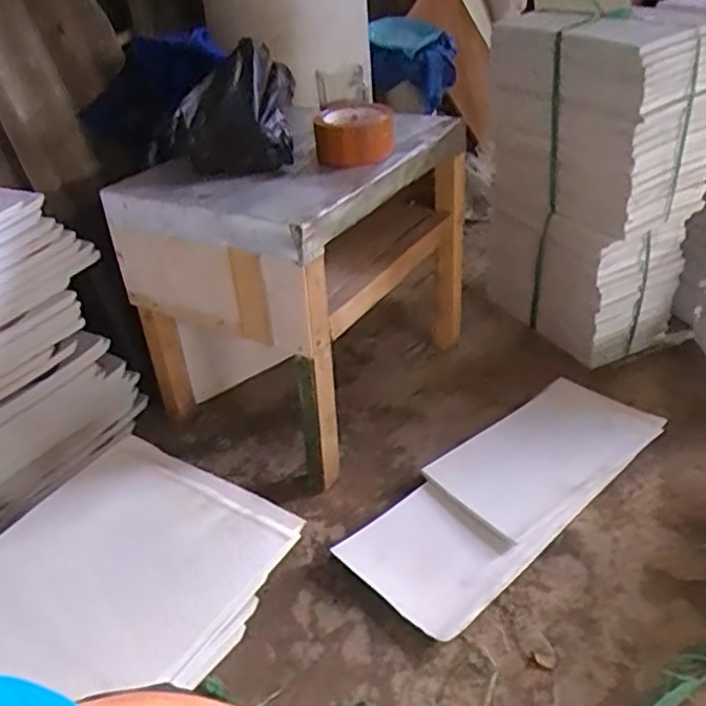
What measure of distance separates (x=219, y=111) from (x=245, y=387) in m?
0.435

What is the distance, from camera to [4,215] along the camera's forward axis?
33.76 inches

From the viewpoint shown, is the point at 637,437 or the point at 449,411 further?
the point at 449,411

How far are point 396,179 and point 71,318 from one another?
47.1 centimetres

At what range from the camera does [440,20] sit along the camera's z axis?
1547 millimetres

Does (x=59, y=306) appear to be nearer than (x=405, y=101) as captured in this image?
Yes

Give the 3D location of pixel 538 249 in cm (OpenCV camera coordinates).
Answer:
(30.9, -17.2, 112.9)

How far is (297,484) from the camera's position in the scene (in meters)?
0.930

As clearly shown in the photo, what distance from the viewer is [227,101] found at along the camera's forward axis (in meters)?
0.901

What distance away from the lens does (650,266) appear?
101.2 centimetres

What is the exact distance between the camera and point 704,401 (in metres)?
0.994

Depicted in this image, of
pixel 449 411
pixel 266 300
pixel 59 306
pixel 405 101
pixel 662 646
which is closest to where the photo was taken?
pixel 662 646

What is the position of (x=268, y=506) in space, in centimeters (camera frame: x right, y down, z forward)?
(-9.7, 17.6, 76.1)

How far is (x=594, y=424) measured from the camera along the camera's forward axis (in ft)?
2.996

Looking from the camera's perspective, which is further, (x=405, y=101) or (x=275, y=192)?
(x=405, y=101)

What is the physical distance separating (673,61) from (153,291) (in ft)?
2.375

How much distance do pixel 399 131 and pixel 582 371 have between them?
0.465 metres

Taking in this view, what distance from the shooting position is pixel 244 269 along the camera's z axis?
2.609ft

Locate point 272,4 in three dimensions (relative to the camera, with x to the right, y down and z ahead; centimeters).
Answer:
(-12.8, -55.1, 106.8)

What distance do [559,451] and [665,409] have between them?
21.3cm

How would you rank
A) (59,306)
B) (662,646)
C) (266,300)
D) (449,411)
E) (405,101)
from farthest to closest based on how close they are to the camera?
(405,101) → (449,411) → (59,306) → (266,300) → (662,646)

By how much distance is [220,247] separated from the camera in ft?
2.593

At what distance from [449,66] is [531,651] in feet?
3.674
